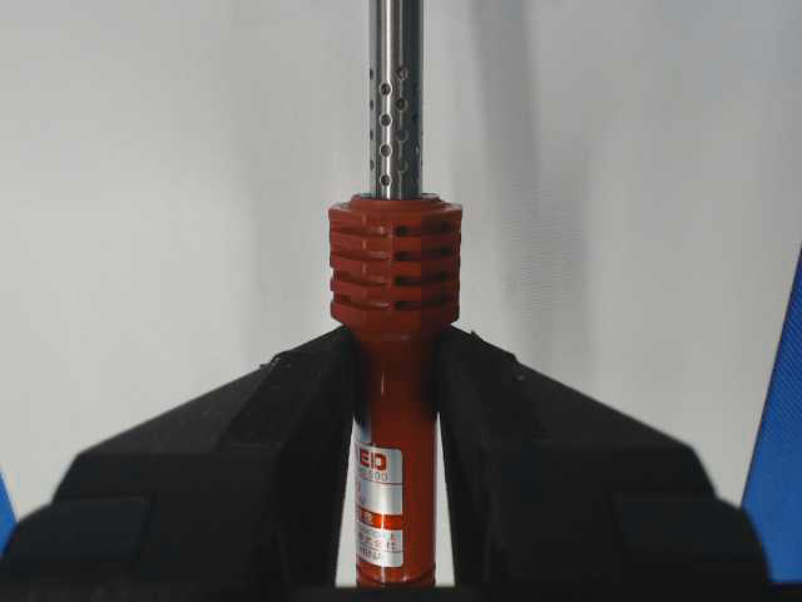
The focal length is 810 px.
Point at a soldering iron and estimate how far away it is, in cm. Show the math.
Pixel: (394, 376)
Opposite edges: (331, 293), (459, 293)
Size in the image = 459 − 331 = 128 px
True size ≈ 2.4 cm
Distance from the camera = focal length × true size ÷ size in the image = 810 × 2.4 ÷ 128 = 15.2 cm
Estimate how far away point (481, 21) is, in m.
0.186
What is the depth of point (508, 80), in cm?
19.3
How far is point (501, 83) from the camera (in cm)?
19.3
